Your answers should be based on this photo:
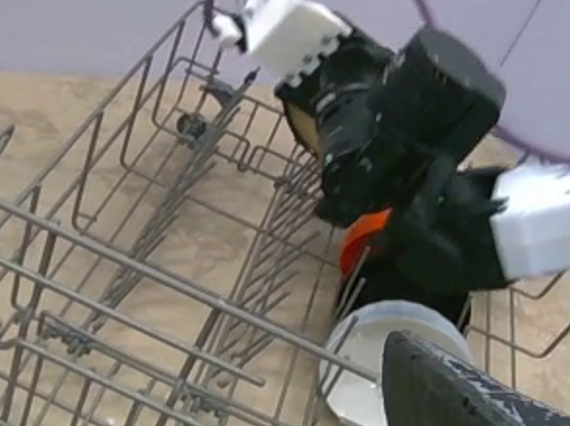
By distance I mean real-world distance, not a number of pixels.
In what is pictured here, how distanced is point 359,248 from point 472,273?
0.662ft

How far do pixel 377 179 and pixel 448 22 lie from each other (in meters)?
0.693

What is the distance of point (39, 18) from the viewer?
2.739 feet

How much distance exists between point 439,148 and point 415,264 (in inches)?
2.92

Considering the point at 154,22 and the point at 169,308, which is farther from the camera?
the point at 154,22

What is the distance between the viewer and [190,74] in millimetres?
974

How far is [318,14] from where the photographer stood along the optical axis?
0.521 metres

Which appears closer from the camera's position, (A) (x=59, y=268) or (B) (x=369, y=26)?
(A) (x=59, y=268)

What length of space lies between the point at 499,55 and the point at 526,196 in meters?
0.799

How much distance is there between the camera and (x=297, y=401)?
635 millimetres

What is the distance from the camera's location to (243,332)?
671mm

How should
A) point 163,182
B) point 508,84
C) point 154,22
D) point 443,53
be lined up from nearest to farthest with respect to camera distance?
point 443,53, point 163,182, point 154,22, point 508,84

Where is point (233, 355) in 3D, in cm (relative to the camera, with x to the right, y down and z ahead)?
(-4.5, 12.3, 64.8)

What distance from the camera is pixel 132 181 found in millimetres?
780

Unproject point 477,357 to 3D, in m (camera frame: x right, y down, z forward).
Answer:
(0.187, 0.142, 0.763)

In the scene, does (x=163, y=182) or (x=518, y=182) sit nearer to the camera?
(x=518, y=182)

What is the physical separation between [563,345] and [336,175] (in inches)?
17.97

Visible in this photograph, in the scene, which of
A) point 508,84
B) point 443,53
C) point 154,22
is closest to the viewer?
point 443,53

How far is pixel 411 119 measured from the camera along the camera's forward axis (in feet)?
1.514

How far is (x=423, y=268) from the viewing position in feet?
1.601

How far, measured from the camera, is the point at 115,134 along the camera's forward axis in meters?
0.767

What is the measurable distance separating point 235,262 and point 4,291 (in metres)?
0.228

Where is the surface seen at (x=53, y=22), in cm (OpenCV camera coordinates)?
(-26.7, -22.0, 84.6)
